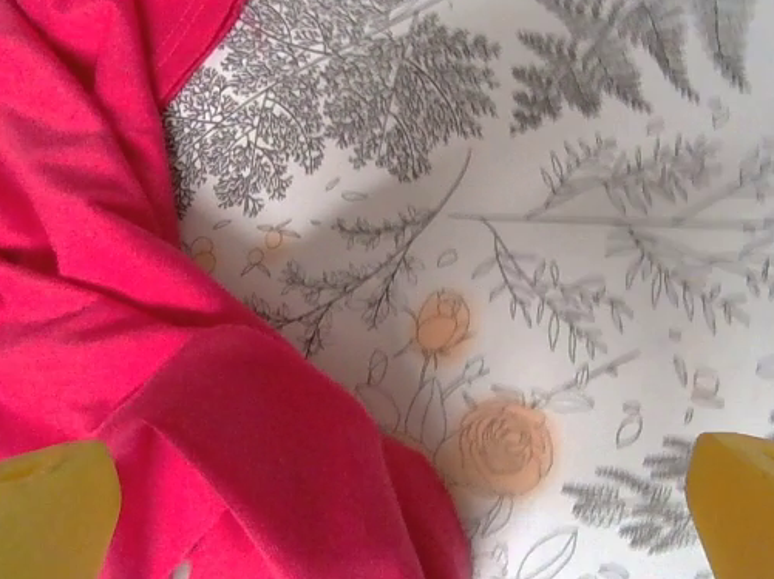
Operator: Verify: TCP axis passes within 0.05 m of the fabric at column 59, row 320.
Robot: Nope
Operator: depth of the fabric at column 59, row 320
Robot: ~0.208 m
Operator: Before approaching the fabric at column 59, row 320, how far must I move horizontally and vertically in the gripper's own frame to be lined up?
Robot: 0.117 m left and 0.043 m down
